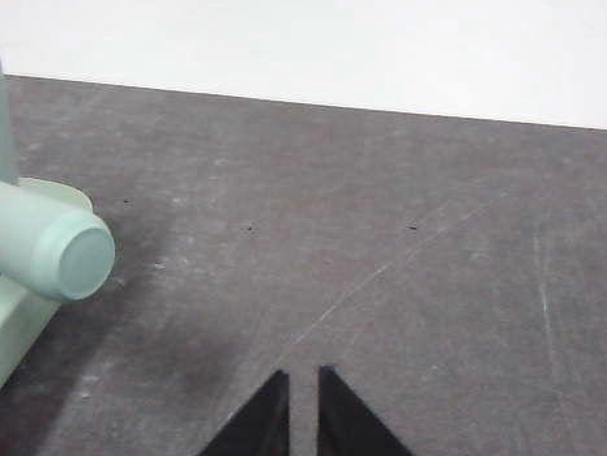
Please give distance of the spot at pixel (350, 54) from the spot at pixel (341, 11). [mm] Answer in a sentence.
Taking depth into account, the spot at pixel (350, 54) and the spot at pixel (341, 11) are 48 millimetres apart.
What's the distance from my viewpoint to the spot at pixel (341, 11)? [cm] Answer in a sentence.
Relative to the camera, the spot at pixel (341, 11) sits at a depth of 66.6 centimetres.
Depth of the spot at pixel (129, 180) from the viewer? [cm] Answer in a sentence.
In this image, the depth of the spot at pixel (129, 180) is roughly 49.3 centimetres.
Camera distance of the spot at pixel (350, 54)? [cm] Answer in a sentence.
From where the picture was taken, the spot at pixel (350, 54) is about 68.8 centimetres away.
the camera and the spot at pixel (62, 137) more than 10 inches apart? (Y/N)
Y
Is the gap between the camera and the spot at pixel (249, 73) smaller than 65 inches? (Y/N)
Y
